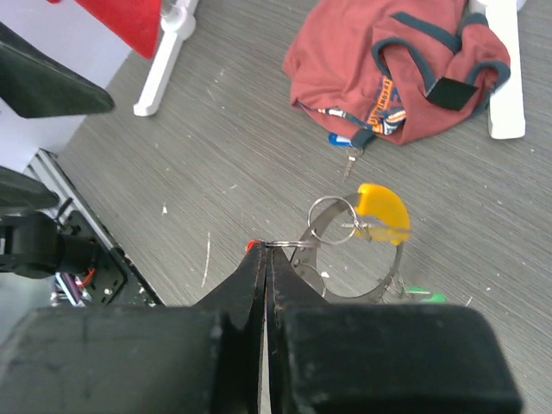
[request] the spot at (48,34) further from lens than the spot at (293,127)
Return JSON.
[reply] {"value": true}
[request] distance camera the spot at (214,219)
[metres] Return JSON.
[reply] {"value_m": 0.497}
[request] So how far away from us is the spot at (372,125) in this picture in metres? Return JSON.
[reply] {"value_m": 0.403}
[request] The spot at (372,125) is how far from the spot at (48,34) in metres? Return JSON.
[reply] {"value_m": 0.616}
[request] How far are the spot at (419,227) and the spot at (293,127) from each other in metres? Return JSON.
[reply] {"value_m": 0.215}
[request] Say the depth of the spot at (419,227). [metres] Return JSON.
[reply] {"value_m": 0.379}
